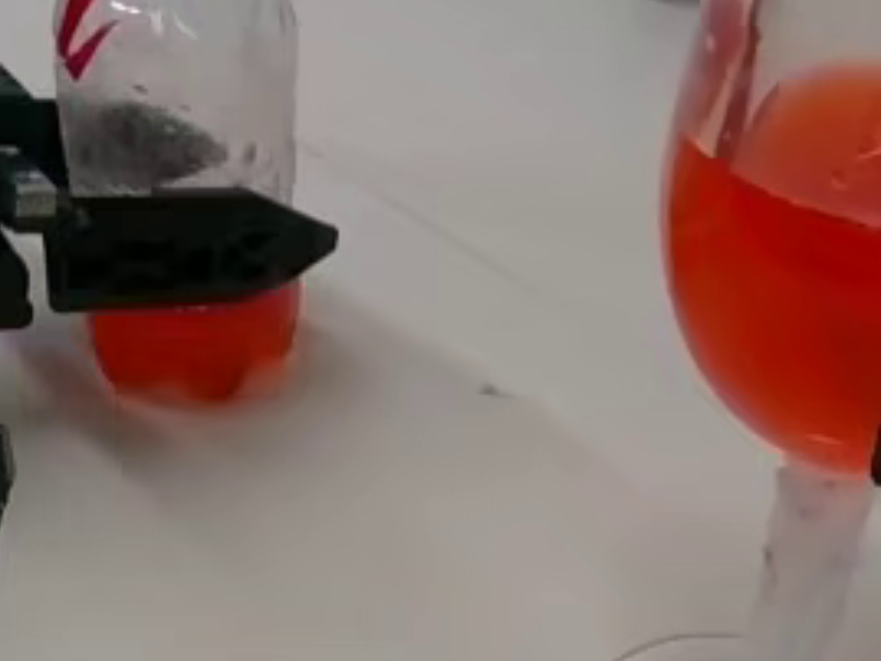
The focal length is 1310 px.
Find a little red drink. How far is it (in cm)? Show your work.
Pixel: (185, 346)
Edge pixels: (100, 367), (295, 337)
Size in the image = √((295 - 100)² + (367 - 337)²) = 197 px
Real size ≈ 5.6 cm
Distance = focal length · real size / size in the image = 1310 · 5.6 / 197 = 37.2 cm
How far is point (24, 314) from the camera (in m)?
0.333
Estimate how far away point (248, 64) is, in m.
0.322
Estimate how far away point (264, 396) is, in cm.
36.6
